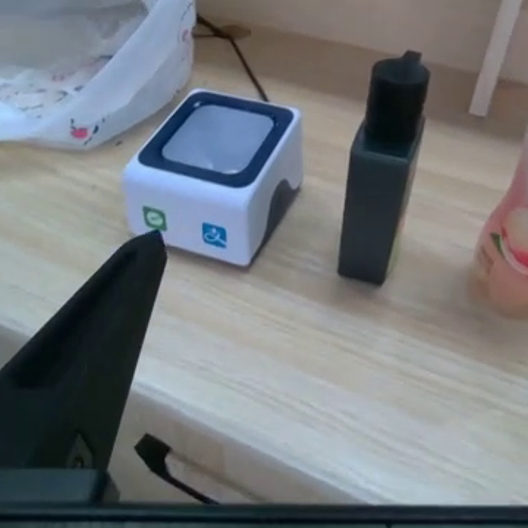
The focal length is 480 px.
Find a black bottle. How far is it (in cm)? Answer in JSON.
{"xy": [385, 148], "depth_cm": 27.3}
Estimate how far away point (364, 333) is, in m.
0.31
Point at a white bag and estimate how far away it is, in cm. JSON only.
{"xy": [46, 72], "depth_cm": 52.8}
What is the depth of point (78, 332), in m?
0.09
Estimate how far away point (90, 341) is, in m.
0.09
